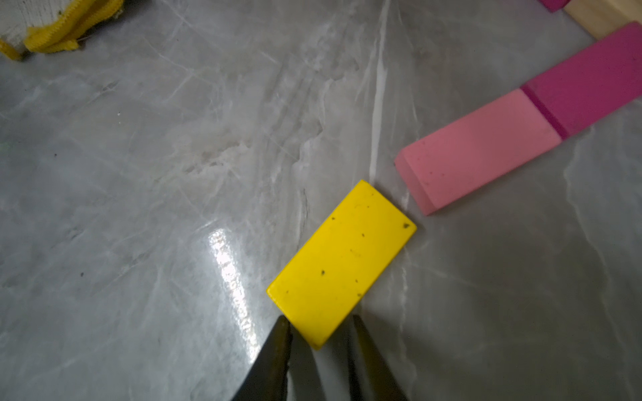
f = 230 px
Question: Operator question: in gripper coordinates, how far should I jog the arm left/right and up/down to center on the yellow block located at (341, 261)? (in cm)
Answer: right: 0.9 cm; up: 2.3 cm

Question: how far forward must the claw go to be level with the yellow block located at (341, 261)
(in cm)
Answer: 1.3 cm

